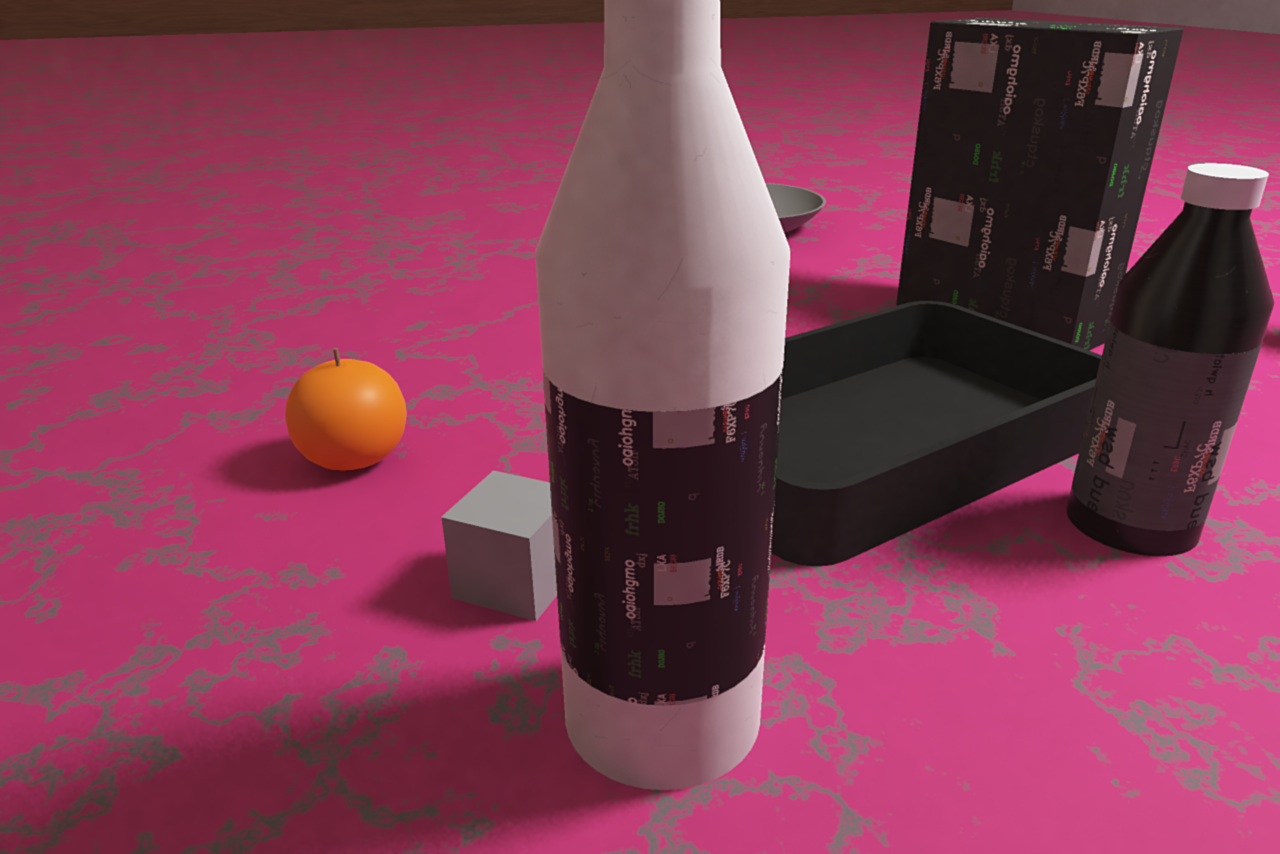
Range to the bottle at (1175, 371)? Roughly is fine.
411 mm.
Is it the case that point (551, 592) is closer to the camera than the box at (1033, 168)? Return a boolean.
True
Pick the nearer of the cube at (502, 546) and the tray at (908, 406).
The cube.
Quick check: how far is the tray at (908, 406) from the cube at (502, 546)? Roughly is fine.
309 mm.
